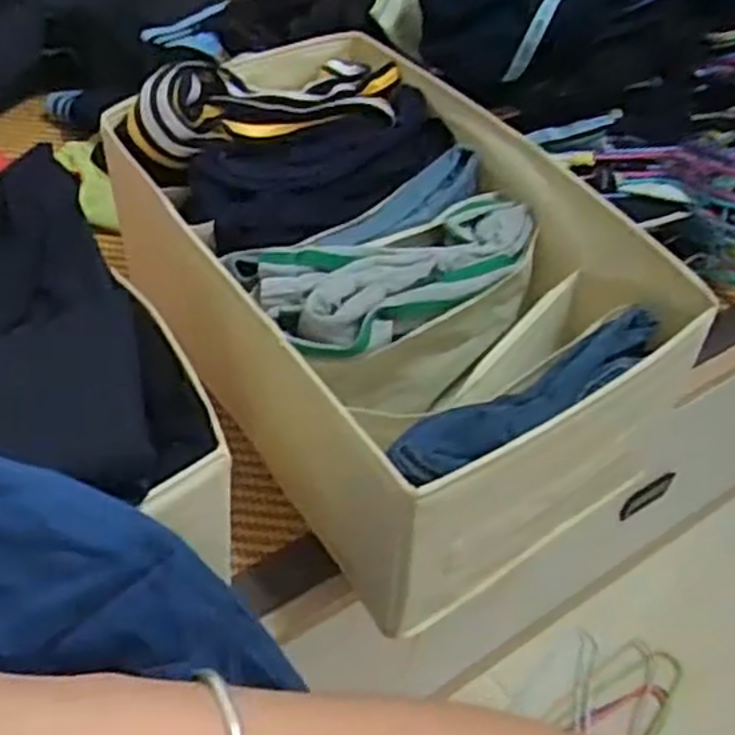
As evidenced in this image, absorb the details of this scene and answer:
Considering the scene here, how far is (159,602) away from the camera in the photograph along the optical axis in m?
0.452

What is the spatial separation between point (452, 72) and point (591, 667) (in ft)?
2.059

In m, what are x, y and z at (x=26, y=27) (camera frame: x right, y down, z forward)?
(-0.380, -0.378, 0.972)

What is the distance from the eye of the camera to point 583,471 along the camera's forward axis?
0.558 meters

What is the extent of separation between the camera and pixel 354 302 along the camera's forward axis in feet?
1.859

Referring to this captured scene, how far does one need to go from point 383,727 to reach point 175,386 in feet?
0.732

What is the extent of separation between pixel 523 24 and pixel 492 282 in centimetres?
28.5

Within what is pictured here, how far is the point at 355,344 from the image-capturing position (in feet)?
1.819

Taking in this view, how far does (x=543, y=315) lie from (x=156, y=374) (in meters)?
0.280

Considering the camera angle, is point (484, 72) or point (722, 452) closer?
point (484, 72)

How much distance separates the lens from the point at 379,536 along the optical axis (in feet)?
1.736

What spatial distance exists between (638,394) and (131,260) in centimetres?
42.6

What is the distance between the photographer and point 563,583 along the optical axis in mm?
1031

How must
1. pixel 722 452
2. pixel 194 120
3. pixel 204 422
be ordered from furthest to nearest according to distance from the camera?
1. pixel 722 452
2. pixel 194 120
3. pixel 204 422

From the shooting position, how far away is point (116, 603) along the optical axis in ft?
1.423

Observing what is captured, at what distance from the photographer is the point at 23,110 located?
1.002m

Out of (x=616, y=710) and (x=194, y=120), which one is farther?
(x=616, y=710)

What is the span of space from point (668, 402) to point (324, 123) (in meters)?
0.347

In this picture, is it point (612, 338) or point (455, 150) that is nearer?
point (612, 338)

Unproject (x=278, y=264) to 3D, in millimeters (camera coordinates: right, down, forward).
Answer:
(-60, -69, 588)

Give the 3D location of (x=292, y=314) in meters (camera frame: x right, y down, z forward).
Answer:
(-0.050, -0.035, 0.583)

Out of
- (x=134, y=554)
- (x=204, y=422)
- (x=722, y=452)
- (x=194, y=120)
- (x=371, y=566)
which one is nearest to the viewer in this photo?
(x=134, y=554)

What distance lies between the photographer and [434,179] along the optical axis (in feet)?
2.255
